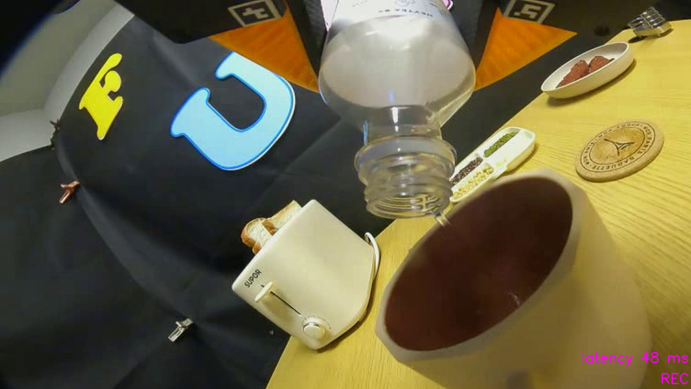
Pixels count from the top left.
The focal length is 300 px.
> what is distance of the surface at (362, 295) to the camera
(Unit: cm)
39.0 centimeters.
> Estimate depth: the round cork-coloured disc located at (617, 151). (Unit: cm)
18.8 centimeters.
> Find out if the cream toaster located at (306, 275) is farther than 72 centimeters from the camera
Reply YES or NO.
NO.
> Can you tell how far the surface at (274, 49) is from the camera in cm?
10.1 centimeters.
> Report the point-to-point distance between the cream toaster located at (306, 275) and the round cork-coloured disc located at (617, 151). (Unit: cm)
38.4 centimeters.
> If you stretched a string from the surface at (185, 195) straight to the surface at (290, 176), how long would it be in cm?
35.5 centimeters.
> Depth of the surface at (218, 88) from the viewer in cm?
66.7 centimeters.
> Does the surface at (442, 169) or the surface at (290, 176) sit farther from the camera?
The surface at (290, 176).
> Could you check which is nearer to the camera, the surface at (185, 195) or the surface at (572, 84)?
The surface at (572, 84).
